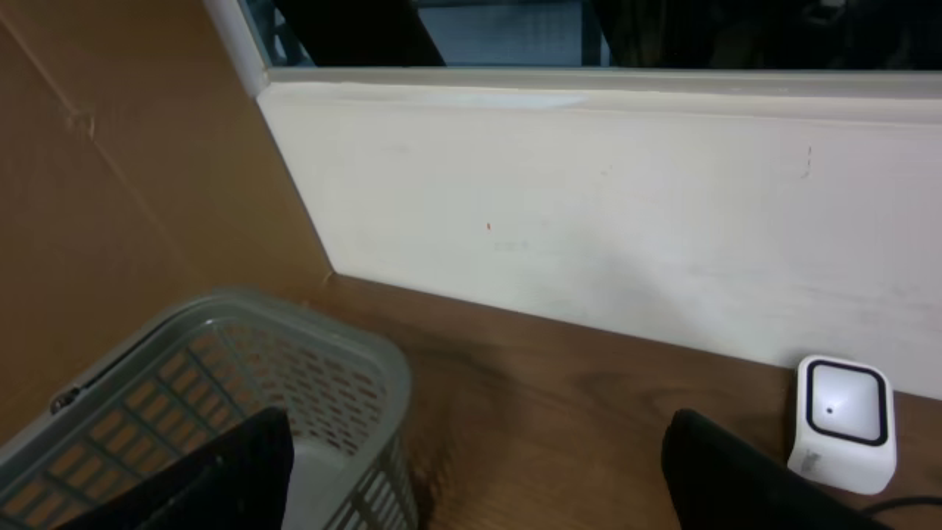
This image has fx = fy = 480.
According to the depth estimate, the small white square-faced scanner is 49.5cm from the camera.
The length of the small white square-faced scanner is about 13.8cm.
